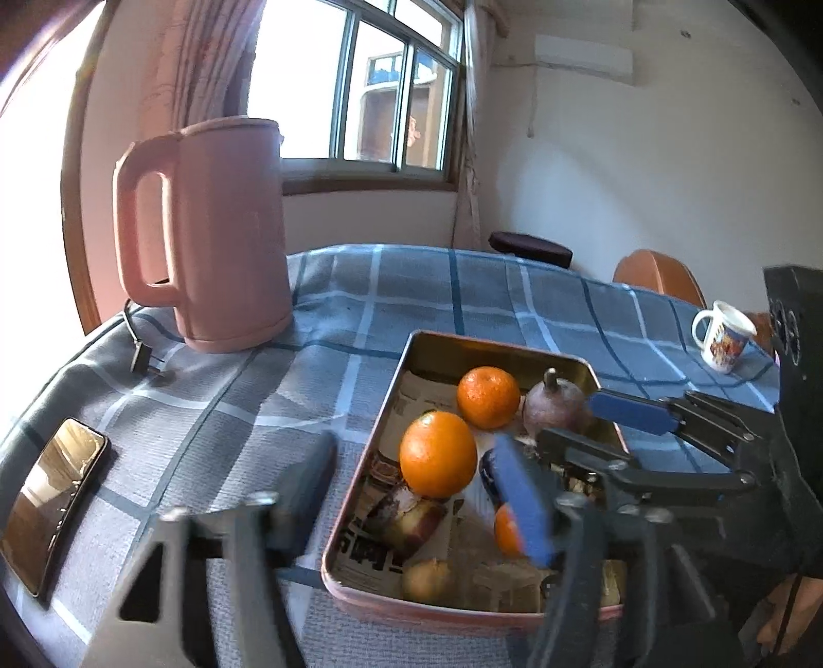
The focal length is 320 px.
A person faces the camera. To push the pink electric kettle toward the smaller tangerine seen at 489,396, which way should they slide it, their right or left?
left
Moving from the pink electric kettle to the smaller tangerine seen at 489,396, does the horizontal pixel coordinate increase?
yes
